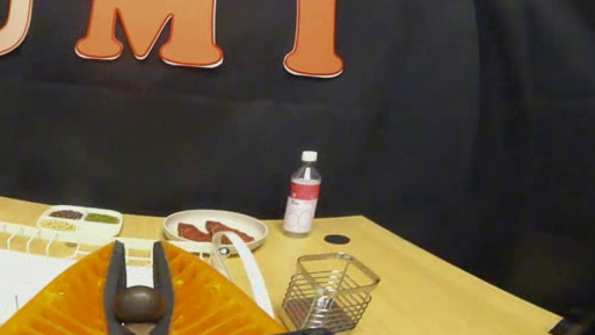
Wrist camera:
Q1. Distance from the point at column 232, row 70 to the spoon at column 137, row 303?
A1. 31.4in.

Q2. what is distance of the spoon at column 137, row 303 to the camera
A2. 3.7in.

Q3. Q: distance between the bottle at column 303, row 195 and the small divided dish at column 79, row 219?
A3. 17.1in.

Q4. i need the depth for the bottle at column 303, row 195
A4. 29.9in.

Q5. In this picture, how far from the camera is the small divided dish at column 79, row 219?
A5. 24.9in.

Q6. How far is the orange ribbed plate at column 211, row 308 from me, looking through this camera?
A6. 4.0in.

